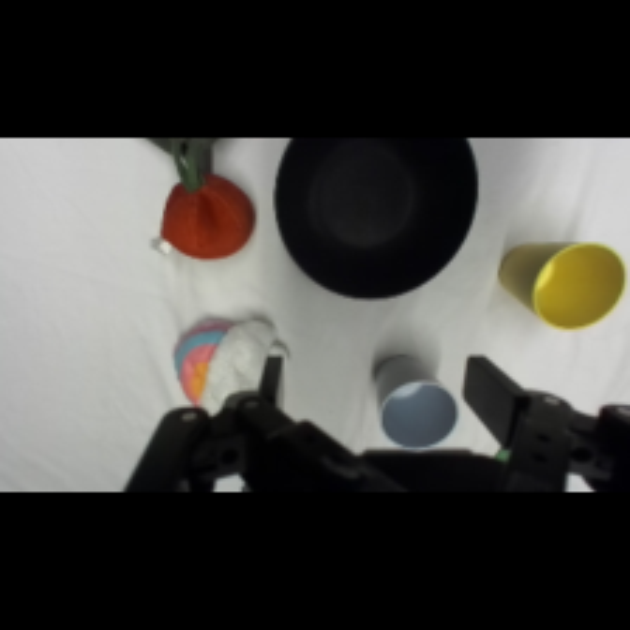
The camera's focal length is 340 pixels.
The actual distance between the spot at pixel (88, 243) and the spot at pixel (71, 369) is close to 6.5 in.
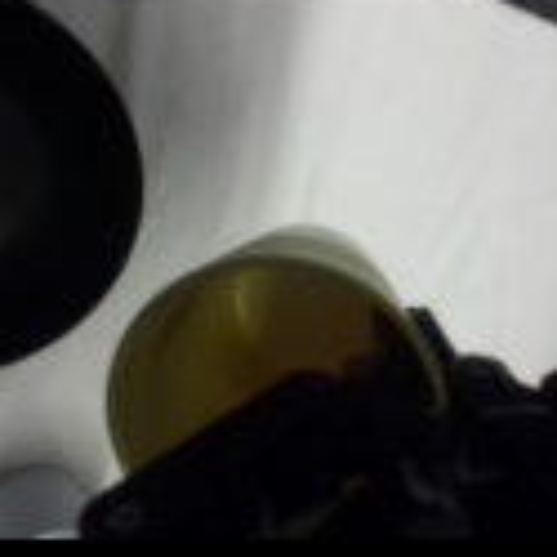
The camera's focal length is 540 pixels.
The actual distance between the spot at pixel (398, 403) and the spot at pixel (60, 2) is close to 11.5 in.
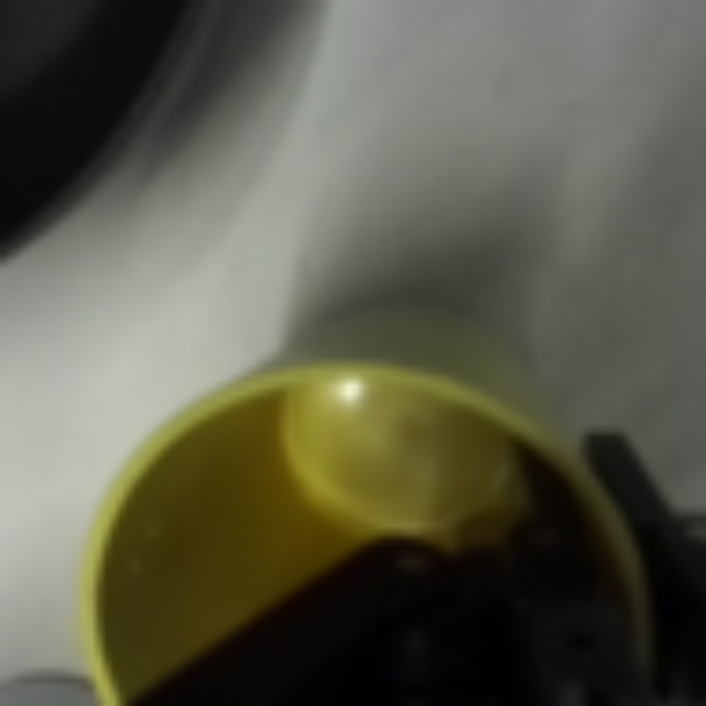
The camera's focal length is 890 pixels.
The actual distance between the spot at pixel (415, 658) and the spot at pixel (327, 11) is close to 5.3 in.
